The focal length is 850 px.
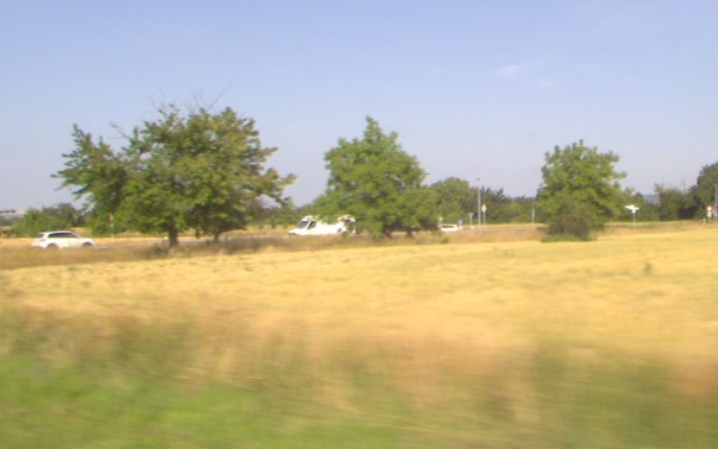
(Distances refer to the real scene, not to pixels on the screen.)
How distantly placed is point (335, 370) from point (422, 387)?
833mm

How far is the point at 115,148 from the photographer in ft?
134

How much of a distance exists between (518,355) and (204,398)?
2871 mm

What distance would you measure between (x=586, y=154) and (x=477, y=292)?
6193 centimetres

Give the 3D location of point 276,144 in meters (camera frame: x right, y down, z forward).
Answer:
(-4.05, -3.86, 43.64)

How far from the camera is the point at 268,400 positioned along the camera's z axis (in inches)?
303

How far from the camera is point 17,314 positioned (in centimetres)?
1100

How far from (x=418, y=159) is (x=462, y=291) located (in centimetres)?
3771

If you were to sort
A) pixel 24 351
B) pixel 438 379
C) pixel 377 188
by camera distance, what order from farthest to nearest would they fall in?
pixel 377 188 > pixel 24 351 > pixel 438 379

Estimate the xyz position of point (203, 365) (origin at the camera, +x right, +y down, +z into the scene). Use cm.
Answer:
(-153, 136, 871)

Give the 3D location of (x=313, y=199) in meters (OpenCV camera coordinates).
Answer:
(-2.80, -1.56, 55.06)

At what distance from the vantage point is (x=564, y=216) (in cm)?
5855

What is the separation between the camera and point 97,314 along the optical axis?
10.7 metres

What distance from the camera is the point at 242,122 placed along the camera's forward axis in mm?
46025

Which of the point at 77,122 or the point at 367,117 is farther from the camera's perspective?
the point at 367,117

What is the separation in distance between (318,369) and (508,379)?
2.00 m

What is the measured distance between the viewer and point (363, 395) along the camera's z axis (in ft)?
23.5

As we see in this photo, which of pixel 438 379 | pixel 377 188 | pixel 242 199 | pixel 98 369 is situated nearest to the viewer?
pixel 438 379

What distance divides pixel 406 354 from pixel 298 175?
1333 inches

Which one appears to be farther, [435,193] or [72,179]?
[435,193]

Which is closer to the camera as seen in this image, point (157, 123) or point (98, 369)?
point (98, 369)

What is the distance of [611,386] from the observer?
5.67 m

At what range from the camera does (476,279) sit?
1921cm
